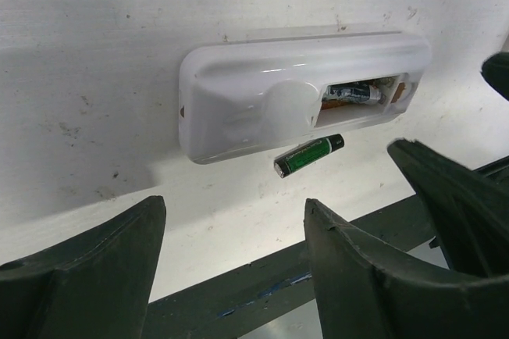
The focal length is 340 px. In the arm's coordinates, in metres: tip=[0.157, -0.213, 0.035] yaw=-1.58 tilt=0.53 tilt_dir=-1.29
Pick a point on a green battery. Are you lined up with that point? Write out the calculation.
Green battery: pixel (312, 150)
Going straight down, the gripper lands at: (207, 163)
Error right in the picture ≈ 0.062 m
Error up in the picture ≈ -0.011 m (as if seen from straight overhead; perspective puts the point's pixel above the landing spot)
Picture right, in the arm's axes = (cos(yaw), sin(yaw)) = (cos(-1.58), sin(-1.58)) = (-0.009, -1.000)
Picture up, in the arm's axes = (-sin(yaw), cos(yaw)) = (1.000, -0.009)
Move = error right × picture right + error up × picture up = 0.062 × (-0.009, -1.000) + (-0.011) × (1.000, -0.009) = (-0.012, -0.062) m
Target = tip + move = (0.157, -0.213) + (-0.012, -0.062) = (0.145, -0.275) m
Distance to move = √((-0.012)² + (-0.062)²) = 0.063 m
Lined up (within 0.02 m)? 0.063 ≥ 0.02, so no
